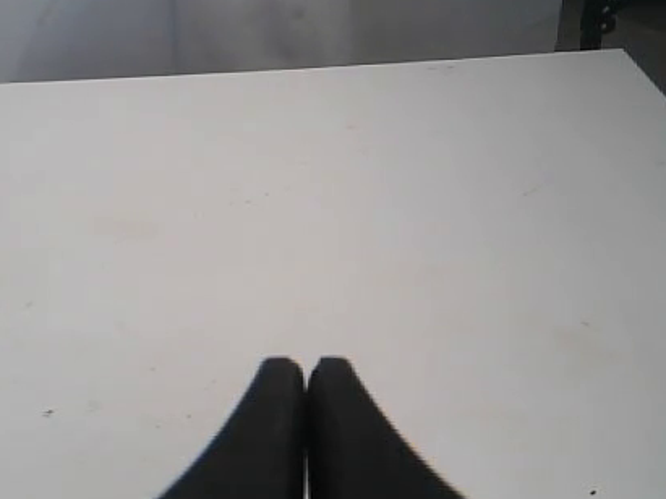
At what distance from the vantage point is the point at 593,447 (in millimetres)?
342

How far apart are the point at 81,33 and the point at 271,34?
18.9cm

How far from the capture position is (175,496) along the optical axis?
77mm

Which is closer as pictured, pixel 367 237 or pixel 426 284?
pixel 426 284

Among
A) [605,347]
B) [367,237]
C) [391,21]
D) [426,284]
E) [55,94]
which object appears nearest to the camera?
[605,347]

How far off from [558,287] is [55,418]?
0.859 feet

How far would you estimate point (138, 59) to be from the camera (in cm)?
80.3

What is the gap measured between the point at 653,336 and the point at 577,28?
638mm

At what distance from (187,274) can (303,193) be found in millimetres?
108

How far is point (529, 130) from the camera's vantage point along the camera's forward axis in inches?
22.96

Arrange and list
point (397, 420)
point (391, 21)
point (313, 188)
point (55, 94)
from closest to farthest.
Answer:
point (397, 420)
point (313, 188)
point (55, 94)
point (391, 21)

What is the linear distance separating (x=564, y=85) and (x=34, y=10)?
0.503 m

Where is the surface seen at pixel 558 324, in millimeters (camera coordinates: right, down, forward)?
(112, 38, 406)

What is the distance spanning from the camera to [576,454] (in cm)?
33.9

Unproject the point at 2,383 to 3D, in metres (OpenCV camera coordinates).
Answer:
(-0.158, 0.064, 0.378)

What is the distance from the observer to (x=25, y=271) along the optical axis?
451 mm

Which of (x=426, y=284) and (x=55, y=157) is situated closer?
(x=426, y=284)

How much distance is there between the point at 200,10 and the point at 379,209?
0.394 m

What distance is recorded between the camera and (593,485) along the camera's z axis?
12.87 inches

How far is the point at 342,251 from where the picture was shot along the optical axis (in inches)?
18.21

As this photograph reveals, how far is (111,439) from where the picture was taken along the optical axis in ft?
1.142

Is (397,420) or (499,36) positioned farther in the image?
(499,36)

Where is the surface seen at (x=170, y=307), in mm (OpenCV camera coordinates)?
(-87, 31, 423)
